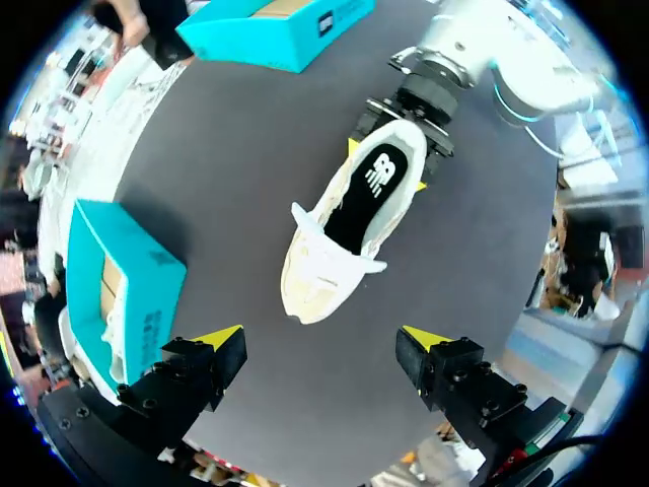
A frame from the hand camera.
camera range to the dark insole at (370, 198): 27.6 centimetres.
depth reading for the spot at pixel (358, 103): 30.3 centimetres.
depth of the spot at pixel (453, 220): 30.4 centimetres.
the spot at pixel (358, 103) → the dark insole at (370, 198) length: 18.2 centimetres.
point-to-point distance the spot at pixel (399, 418)–the spot at pixel (185, 99): 82.9 centimetres.
camera depth of the spot at pixel (185, 99): 31.6 centimetres.
distance camera to the spot at pixel (267, 267): 32.2 centimetres.
